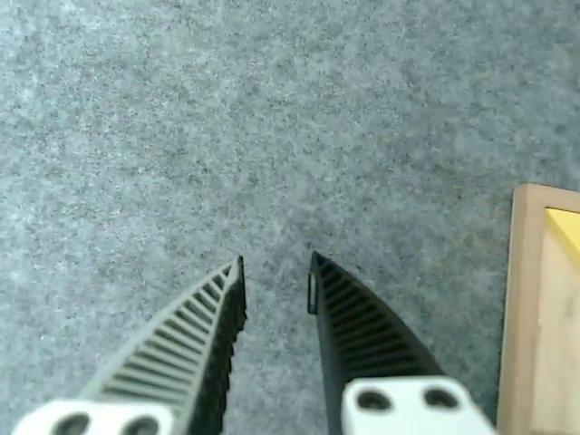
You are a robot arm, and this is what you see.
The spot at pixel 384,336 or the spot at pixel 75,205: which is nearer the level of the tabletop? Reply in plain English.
It's the spot at pixel 75,205.

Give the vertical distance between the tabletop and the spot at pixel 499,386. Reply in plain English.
Its height is 0.0 centimetres.

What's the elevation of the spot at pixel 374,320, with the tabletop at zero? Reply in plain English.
Its height is 8.4 centimetres.

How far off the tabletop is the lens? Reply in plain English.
The camera is at 18.5 centimetres.

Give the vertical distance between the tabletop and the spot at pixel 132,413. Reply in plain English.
Its height is 10.9 centimetres.

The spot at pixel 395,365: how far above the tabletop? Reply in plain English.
It's 9.8 centimetres up.

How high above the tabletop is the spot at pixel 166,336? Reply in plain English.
It's 8.6 centimetres up.

